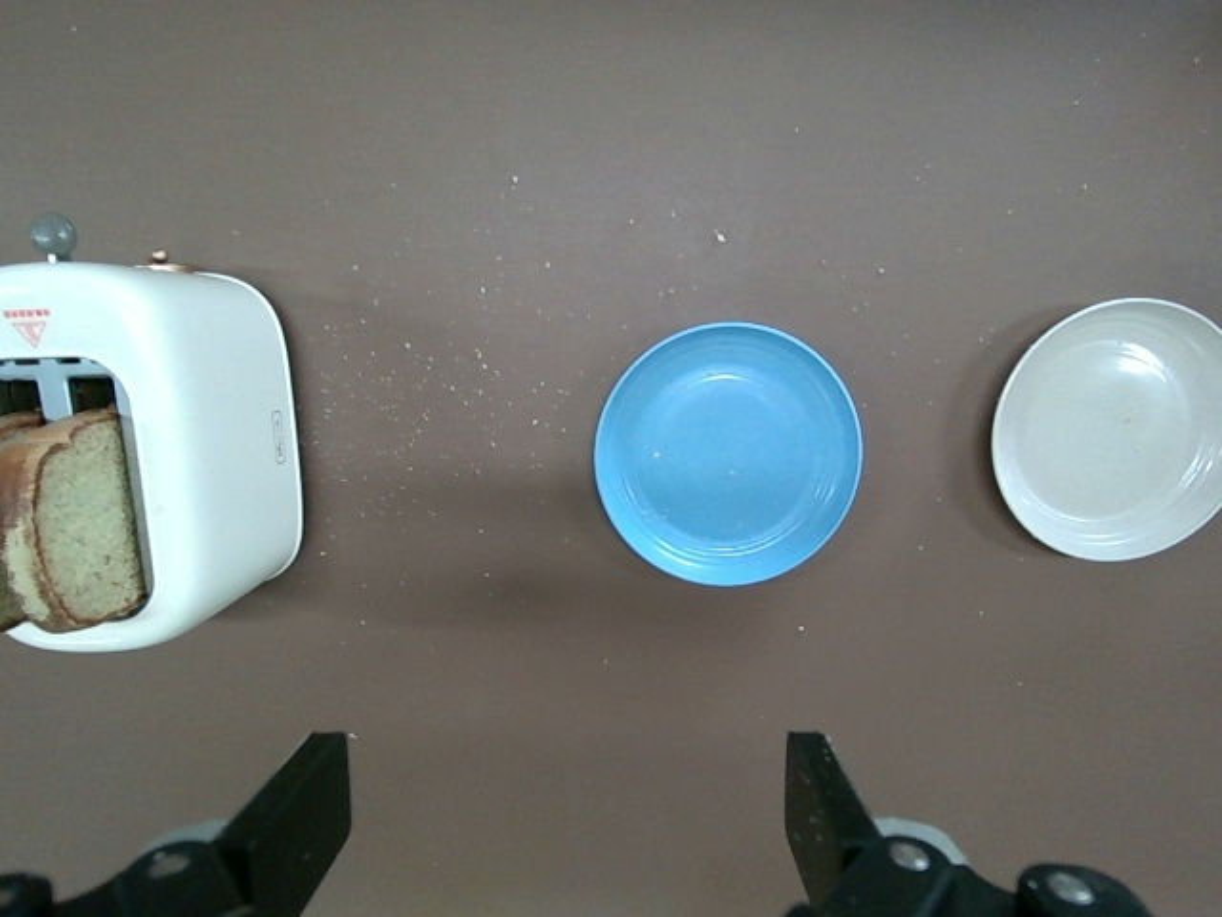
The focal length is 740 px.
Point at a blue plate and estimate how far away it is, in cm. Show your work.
Location: (728, 444)
Opposite edges: (634, 548), (823, 359)
Apparent size = sqrt((823 - 634)**2 + (548 - 359)**2) = 267 px
True size ~ 19.8 cm
Depth = focal length * true size / apparent size = 740 * 19.8 / 267 = 54.9 cm
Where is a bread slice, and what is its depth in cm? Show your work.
Location: (69, 549)
Opposite edges: (50, 424), (80, 626)
Apparent size = sqrt((80 - 50)**2 + (626 - 424)**2) = 204 px
True size ~ 10.3 cm
Depth = focal length * true size / apparent size = 740 * 10.3 / 204 = 37.4 cm
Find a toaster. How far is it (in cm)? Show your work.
Location: (163, 342)
Opposite edges: (143, 267), (159, 643)
Apparent size = sqrt((159 - 143)**2 + (643 - 267)**2) = 376 px
True size ~ 21.9 cm
Depth = focal length * true size / apparent size = 740 * 21.9 / 376 = 43.1 cm
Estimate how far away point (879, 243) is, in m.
0.544
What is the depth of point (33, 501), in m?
0.342
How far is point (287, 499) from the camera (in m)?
0.535
